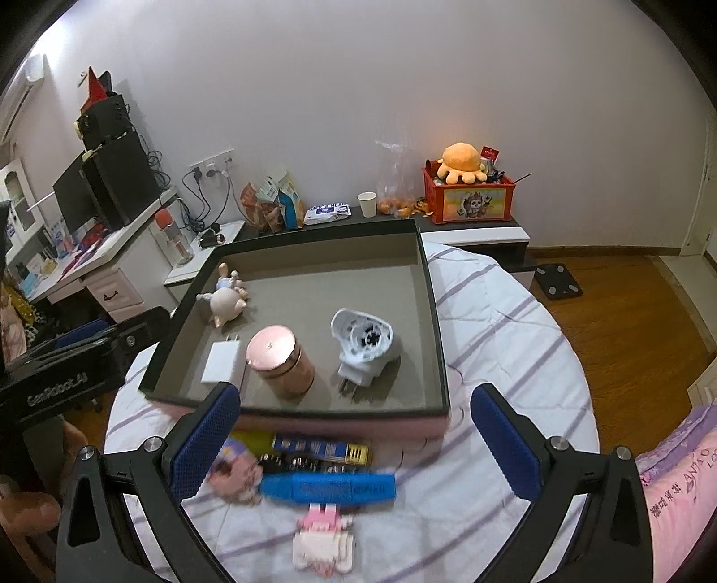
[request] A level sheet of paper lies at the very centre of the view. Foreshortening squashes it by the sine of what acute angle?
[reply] roughly 43°
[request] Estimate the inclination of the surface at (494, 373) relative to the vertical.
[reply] roughly 90°
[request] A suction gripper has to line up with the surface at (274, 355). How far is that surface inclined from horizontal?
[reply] roughly 3°
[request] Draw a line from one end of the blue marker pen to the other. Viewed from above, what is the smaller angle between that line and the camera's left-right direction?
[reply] roughly 2°
